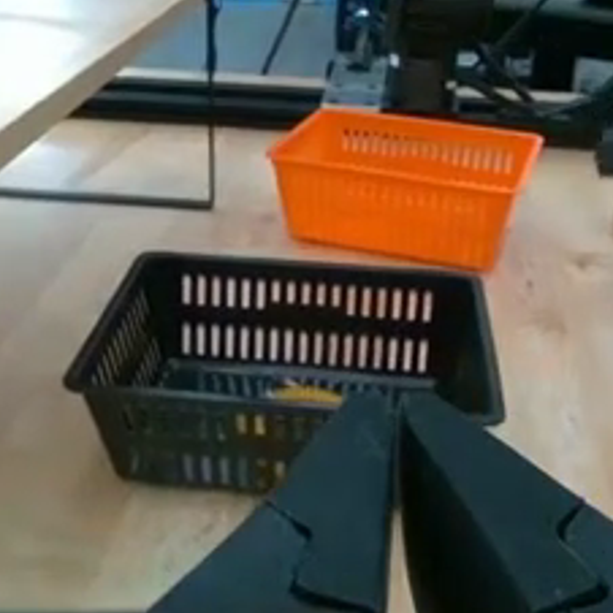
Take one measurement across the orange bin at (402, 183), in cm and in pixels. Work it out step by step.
Real span: about 14.2 cm
Opposite edges: (275, 167), (511, 203)
Span in the image = sqrt((511 - 275)^2 + (203 - 167)^2) = 239 px
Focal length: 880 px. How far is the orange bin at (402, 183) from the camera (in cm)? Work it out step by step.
Depth = focal length * real span / span in the image = 880 * 14.2 / 239 = 52.3 cm
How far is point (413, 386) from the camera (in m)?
0.407
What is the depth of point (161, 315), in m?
0.412
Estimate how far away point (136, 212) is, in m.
0.594
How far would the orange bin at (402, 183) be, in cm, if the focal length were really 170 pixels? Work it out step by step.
Depth = focal length * real span / span in the image = 170 * 14.2 / 239 = 10.1 cm
